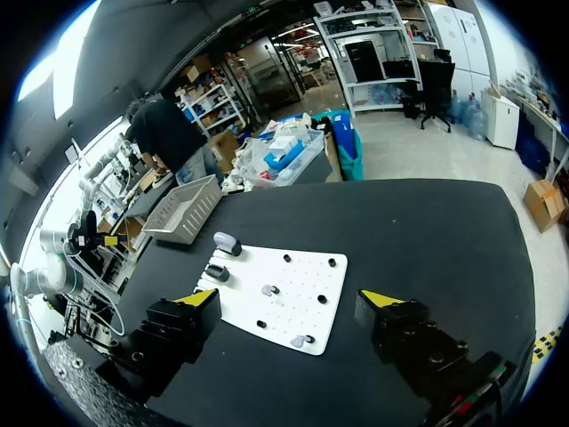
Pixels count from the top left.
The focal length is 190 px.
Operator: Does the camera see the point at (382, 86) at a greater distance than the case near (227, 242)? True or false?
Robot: True.
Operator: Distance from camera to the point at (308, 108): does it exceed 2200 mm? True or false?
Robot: True.
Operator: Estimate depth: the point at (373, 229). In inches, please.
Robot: ~11.9 in.
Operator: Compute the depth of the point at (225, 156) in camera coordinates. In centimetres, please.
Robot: ~265.7 cm.
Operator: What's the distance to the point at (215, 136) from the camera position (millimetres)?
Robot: ~2745 mm.
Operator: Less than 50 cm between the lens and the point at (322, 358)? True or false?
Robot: True.
